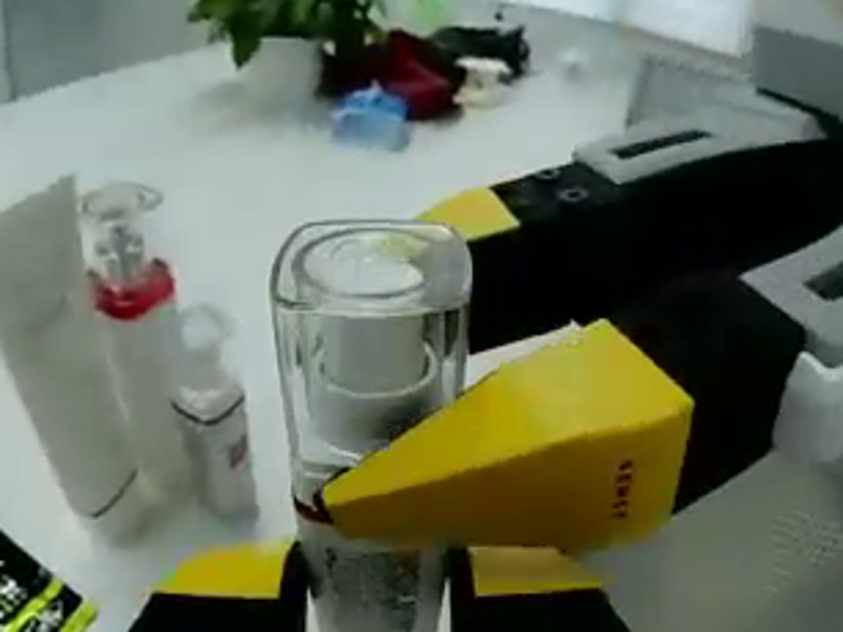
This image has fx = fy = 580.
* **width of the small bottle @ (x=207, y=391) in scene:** 30 millimetres
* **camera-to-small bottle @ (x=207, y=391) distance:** 241 millimetres
